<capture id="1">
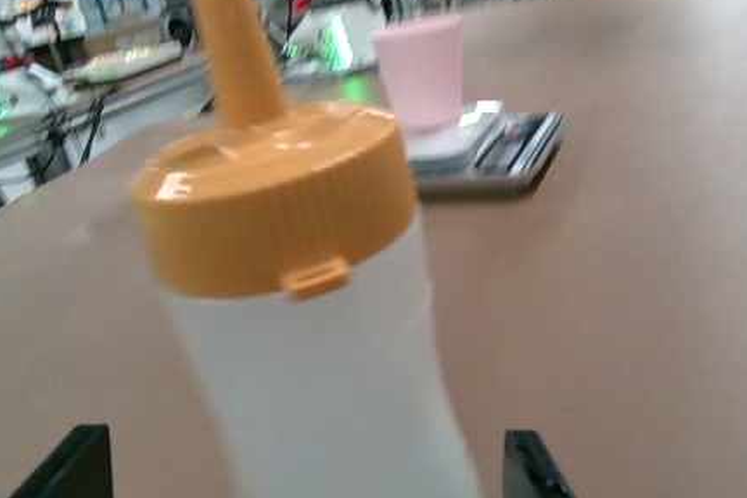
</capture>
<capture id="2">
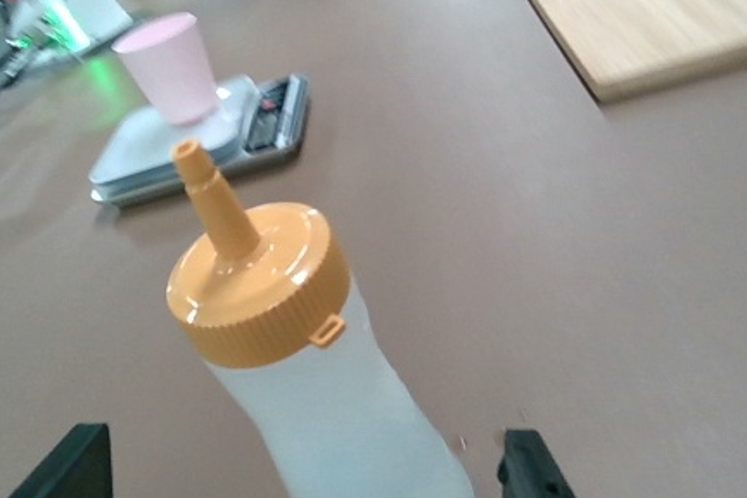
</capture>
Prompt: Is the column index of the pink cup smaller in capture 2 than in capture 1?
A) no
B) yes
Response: B)

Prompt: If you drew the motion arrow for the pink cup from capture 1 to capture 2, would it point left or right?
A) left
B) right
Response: A)

